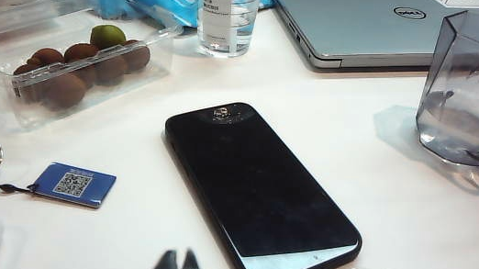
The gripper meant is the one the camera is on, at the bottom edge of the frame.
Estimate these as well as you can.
Prompt: Find: distance between gripper tips and the mug. (in millimetres)
Response: 282 millimeters.

Prompt: Give me the side offset to the black phone, measured from the fingertips. (in millimetres)
Response: Right: 37 millimeters.

Prompt: Robot self-check: advance 100 millimeters in gripper direction; still short of the black phone? Yes or no?
Response: Yes.

